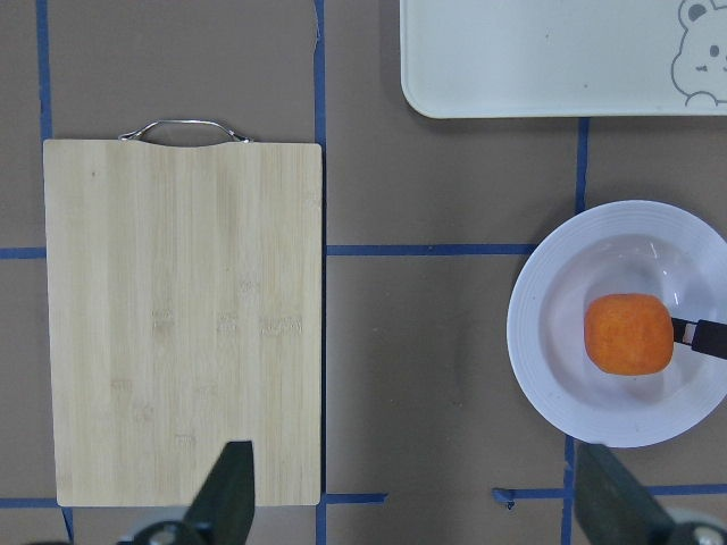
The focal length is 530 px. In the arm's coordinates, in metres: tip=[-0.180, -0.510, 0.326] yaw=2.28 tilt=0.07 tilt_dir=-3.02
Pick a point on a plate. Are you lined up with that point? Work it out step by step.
Plate: at (627, 246)
Spot straight below the gripper: (368, 318)
Offset right in the picture ≈ 0.233 m
Offset up in the picture ≈ 0.062 m
Picture right, in the arm's axes = (cos(yaw), sin(yaw)) = (cos(2.28), sin(2.28)) = (-0.651, 0.759)
Picture up, in the arm's axes = (-sin(yaw), cos(yaw)) = (-0.759, -0.651)
Move = offset right * picture right + offset up * picture up = 0.233 * (-0.651, 0.759) + 0.062 * (-0.759, -0.651) = (-0.199, 0.136) m
Goal = tip + move = (-0.180, -0.510) + (-0.199, 0.136) = (-0.379, -0.374) m
Distance to move = sqrt((-0.199)^2 + 0.136^2) = 0.241 m
Lined up (within 0.02 m)? 0.241 >= 0.02, so no
